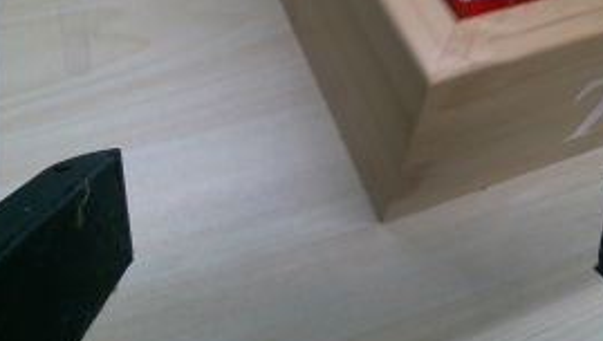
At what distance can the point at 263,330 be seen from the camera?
139 mm

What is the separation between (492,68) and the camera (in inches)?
3.60

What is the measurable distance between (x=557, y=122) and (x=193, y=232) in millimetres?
110

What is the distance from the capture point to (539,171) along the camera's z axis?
160mm

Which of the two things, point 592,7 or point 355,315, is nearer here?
point 592,7

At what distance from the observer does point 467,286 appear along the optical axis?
0.14 m

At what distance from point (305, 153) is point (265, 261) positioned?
0.04 metres

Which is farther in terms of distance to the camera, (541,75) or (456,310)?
(456,310)

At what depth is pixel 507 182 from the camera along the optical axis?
0.518ft

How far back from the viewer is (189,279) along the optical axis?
0.15 meters

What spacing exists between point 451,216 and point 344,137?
0.04 m

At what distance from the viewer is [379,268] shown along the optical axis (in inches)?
5.76

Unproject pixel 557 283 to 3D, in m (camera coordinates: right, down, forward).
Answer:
(0.076, 0.034, 0.143)

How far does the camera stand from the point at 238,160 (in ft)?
0.54

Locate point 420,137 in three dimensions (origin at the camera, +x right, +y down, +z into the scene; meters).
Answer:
(0.026, -0.007, 0.107)

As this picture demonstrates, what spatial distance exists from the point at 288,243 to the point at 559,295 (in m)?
0.08

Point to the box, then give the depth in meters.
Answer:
(474, 86), 0.095 meters

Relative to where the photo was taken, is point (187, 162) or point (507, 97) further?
point (187, 162)
